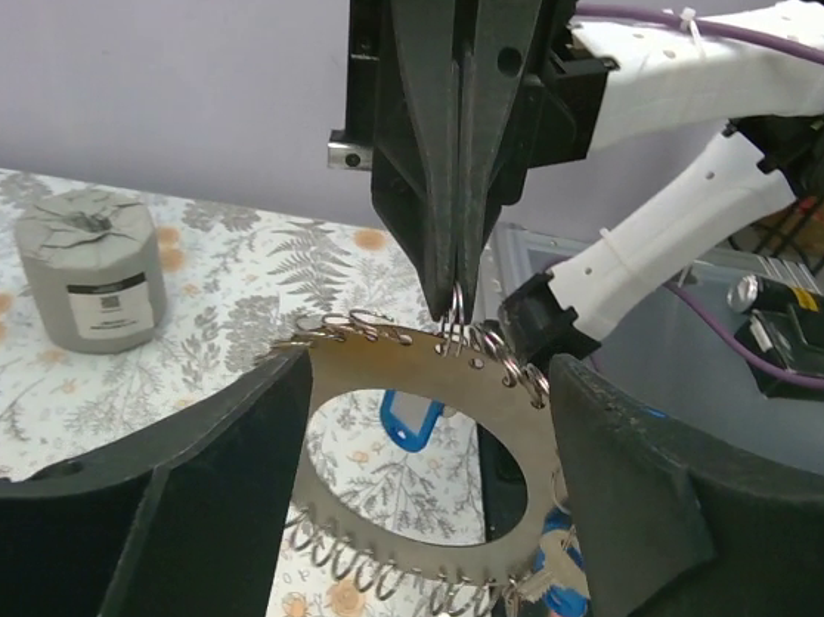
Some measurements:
- how long is the grey cylinder
Answer in a sentence.
- I'd guess 14.9 centimetres.
